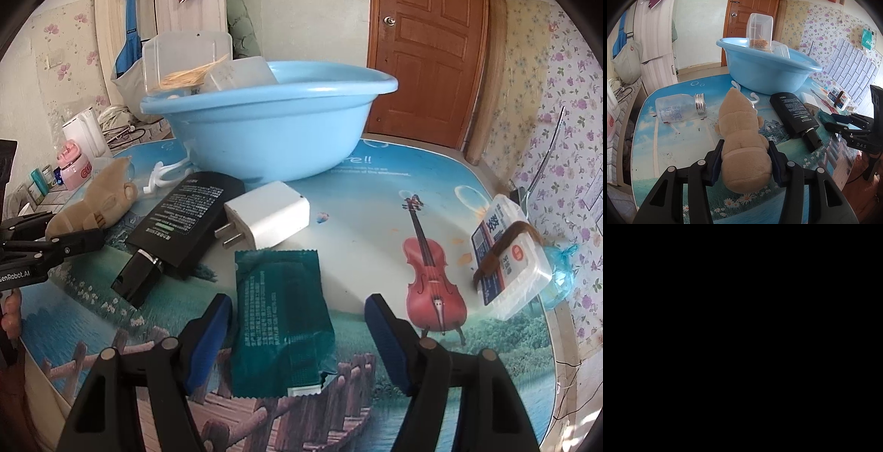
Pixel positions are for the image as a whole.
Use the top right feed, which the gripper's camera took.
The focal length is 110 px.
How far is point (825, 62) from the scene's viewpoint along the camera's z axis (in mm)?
959

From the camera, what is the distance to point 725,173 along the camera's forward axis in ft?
0.239

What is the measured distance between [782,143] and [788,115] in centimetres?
4.2

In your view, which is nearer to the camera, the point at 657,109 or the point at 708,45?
the point at 657,109

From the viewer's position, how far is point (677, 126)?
0.438ft

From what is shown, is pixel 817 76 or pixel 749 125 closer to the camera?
pixel 749 125

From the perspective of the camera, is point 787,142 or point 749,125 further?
point 787,142

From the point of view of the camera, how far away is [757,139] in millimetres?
90

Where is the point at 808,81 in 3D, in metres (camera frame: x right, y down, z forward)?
(0.244, -0.131, 0.342)

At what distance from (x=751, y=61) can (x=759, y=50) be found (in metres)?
0.029

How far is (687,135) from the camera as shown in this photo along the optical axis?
0.128 meters

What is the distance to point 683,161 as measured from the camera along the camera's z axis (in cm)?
10.2

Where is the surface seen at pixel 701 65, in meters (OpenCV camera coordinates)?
(-0.655, -0.737, 1.357)

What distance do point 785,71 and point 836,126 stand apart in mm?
142

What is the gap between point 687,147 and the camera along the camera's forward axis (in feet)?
0.379

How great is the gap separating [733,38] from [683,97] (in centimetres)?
22.3

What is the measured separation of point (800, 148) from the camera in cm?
13.5
